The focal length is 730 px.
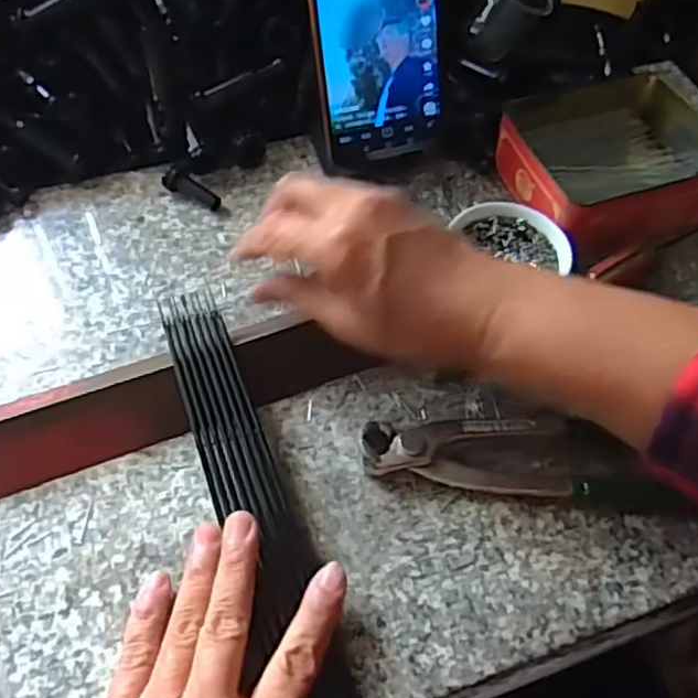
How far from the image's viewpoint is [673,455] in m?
0.294

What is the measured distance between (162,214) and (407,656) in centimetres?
29.4

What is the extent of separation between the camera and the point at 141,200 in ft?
1.528

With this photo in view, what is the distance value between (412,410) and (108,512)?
0.516 ft

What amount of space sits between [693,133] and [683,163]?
22 mm

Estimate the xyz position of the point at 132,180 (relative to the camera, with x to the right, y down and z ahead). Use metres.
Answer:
(-0.142, -0.112, 0.474)

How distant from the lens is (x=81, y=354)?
0.400 m

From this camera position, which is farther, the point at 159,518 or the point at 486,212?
the point at 486,212

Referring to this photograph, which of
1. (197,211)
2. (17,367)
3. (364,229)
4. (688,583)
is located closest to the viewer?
(364,229)

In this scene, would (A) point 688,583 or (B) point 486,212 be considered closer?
(A) point 688,583

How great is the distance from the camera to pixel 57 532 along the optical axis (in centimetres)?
34.7

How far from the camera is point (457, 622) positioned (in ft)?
1.081

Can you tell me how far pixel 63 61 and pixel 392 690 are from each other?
0.412 metres

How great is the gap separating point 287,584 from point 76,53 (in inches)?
14.05

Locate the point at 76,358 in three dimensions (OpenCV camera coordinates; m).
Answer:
(-0.147, 0.005, 0.398)

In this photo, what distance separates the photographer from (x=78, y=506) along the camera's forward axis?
0.354 metres

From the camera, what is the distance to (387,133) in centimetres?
45.4

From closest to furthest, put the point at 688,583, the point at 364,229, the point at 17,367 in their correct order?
the point at 364,229, the point at 688,583, the point at 17,367

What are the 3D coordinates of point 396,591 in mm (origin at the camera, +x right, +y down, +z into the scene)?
(22, 109, 337)

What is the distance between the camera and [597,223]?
424 mm

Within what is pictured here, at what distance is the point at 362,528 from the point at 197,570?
0.078 metres

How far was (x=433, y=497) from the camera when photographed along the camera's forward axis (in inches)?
14.19
